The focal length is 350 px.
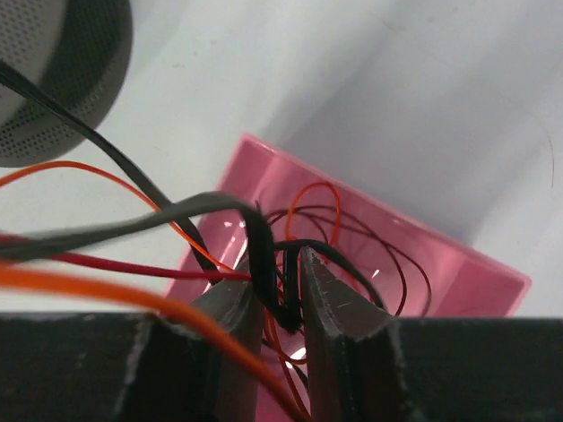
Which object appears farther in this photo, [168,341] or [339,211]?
[339,211]

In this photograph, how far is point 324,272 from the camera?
111mm

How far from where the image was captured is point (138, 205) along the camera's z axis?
264 mm

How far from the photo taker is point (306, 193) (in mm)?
242

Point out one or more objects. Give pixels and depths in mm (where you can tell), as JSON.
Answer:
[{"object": "grey lead", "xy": [102, 229]}, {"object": "orange wire", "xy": [102, 292]}, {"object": "tray", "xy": [480, 274], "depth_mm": 193}]

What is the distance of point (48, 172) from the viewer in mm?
275

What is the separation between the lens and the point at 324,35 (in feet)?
0.796

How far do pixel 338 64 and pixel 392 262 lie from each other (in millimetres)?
140

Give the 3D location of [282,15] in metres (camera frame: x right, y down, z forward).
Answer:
(0.001, -0.138, 0.246)

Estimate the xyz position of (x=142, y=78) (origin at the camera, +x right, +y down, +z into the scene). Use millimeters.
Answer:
(-104, -99, 262)

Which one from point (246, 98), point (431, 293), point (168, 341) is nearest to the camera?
point (168, 341)

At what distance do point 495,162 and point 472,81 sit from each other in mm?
56

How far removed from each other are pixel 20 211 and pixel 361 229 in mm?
266

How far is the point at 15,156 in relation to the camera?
0.275 meters

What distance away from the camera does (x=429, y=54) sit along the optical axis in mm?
233

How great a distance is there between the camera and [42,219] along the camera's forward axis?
0.908 ft

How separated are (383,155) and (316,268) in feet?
0.485
